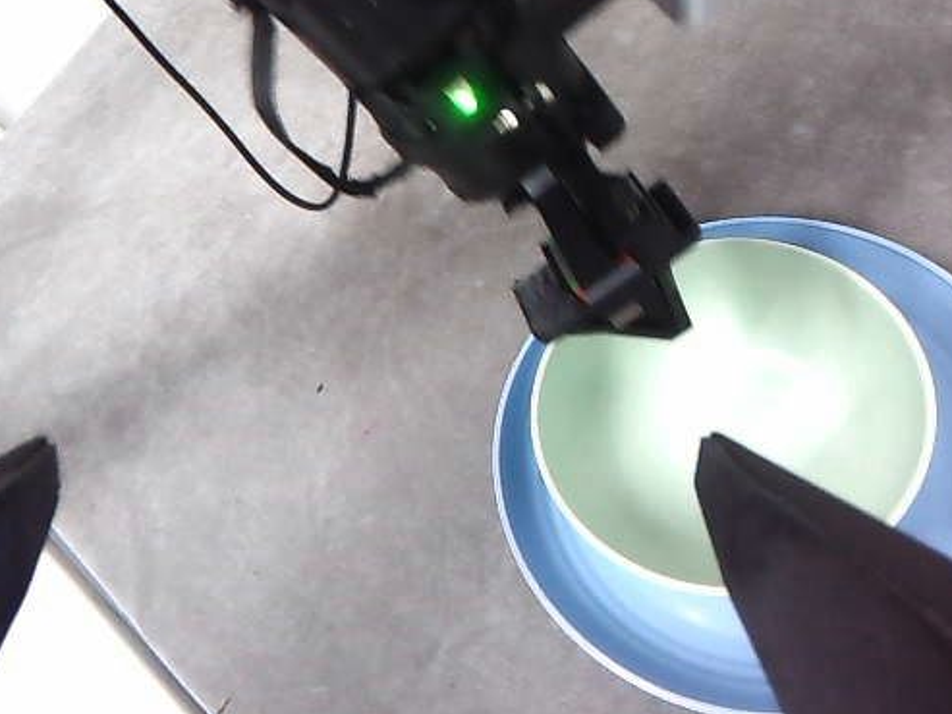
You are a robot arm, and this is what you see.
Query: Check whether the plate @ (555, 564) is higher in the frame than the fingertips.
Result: No.
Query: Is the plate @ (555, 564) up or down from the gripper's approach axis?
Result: You'd move down.
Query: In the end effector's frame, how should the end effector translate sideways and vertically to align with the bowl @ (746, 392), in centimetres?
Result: It's 15.5 centimetres right and 11.6 centimetres down in the gripper's frame.
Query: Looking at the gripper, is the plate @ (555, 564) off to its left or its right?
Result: Right, I think.
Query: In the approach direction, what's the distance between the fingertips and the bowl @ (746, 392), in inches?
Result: Around 8.6 inches to go.
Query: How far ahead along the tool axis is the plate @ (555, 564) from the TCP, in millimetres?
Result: 180 millimetres more.
